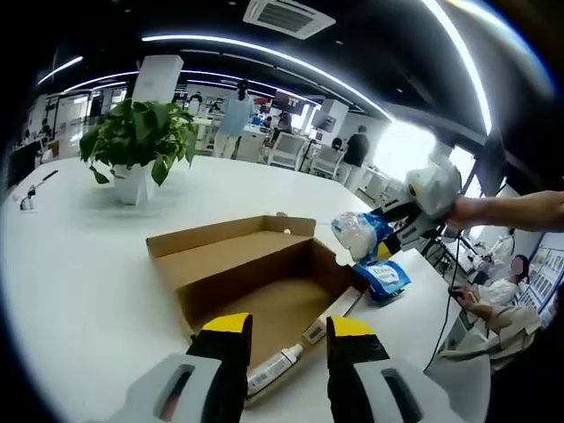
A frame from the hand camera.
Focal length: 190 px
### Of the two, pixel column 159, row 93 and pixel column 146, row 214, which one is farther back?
Pixel column 159, row 93.

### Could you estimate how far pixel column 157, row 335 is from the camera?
18.4 cm.

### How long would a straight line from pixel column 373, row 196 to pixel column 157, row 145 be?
456.2 cm.

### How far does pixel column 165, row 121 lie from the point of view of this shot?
33.4 cm.

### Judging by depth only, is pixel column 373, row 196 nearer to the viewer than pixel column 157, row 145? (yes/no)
No.

